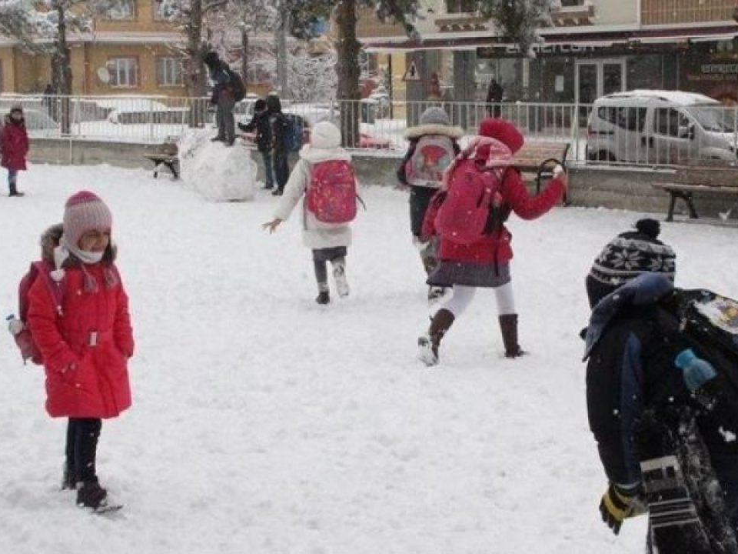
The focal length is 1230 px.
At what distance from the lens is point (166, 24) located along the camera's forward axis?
5819 cm

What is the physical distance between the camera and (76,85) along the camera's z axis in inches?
2279

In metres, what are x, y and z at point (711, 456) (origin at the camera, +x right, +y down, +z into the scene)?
(0.96, 0.50, 3.39)

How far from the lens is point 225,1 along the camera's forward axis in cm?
3301

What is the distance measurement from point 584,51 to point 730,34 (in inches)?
216

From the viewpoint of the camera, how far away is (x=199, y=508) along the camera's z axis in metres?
5.71

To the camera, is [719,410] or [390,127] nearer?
[719,410]

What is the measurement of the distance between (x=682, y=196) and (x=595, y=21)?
67.4 feet

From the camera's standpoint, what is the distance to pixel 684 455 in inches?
131

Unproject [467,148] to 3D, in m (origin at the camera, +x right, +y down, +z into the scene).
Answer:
(0.67, -0.88, 8.42)

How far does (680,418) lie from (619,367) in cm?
21

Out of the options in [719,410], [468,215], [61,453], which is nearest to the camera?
[719,410]

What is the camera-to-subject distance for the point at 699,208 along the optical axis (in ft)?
53.0

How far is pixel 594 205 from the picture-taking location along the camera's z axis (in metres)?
17.3

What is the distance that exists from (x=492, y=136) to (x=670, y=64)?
28376 millimetres

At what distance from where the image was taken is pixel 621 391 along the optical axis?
3335 mm

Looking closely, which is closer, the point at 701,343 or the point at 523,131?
the point at 701,343

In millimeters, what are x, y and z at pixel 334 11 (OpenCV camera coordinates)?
(-632, -4907, 22744)

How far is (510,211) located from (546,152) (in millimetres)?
9743

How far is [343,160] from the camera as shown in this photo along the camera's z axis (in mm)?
10508

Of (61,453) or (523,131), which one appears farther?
(523,131)

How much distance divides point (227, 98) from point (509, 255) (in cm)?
1272

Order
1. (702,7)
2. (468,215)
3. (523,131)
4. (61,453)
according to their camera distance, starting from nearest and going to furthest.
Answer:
(61,453), (468,215), (523,131), (702,7)
